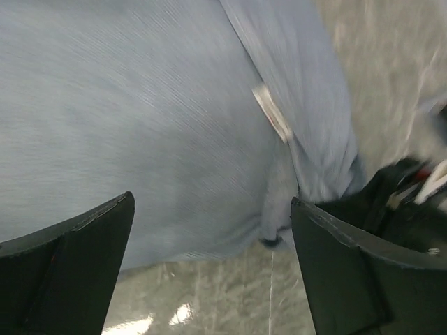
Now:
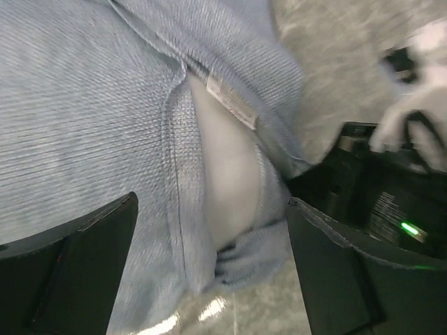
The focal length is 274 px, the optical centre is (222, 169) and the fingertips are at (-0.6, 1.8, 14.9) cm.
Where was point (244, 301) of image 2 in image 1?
[280, 271]
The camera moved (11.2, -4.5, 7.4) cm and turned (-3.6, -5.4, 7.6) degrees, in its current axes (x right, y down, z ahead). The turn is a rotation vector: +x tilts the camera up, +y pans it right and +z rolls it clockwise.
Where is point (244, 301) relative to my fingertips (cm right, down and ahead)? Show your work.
Match in image 1: (280, 271)
Lens distortion: small
Without the rotation = (280, 271) rotated by (3.6, 5.4, -7.6) degrees = (318, 244)
Disparity in x = 318 − 244 = 74 px
Pixels from centre = 318 − 222 = 96 px
Depth = (focal length × move right − pixels from centre × move ahead) / disparity = (274 × 11.2 − 96 × 7.4) / 74 = (3068.8 − 710.4) / 74 = 2358.4 / 74 = 31.9 cm
Right of the camera = (x − centre x) × depth / focal length = (244 − 222) × 31.9 / 274 = 2.6 cm
Down from the camera = (y − centre y) × depth / focal length = (301 − 169) × 31.9 / 274 = 15.4 cm
From the fingertips = (right, down, depth) − fingertips = (2.6, 15.4, 31.9) − (-0.6, 1.8, 14.9) = (3.2, 13.6, 17.0) cm
Would the fingertips close on that exact spot? no
